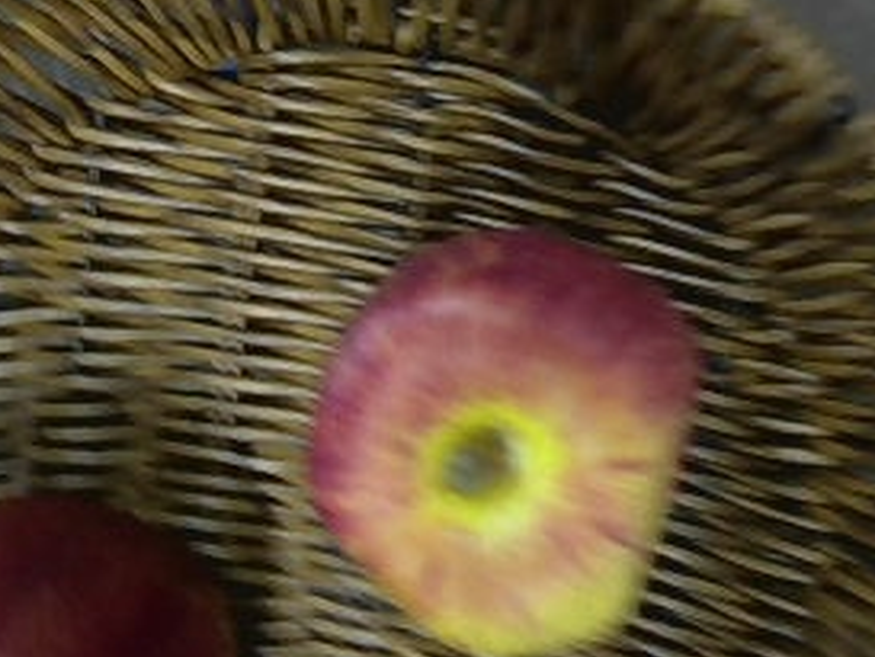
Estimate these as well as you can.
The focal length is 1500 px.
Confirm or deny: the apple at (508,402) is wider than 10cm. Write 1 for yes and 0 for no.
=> 0
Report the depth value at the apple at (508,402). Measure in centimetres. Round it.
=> 25
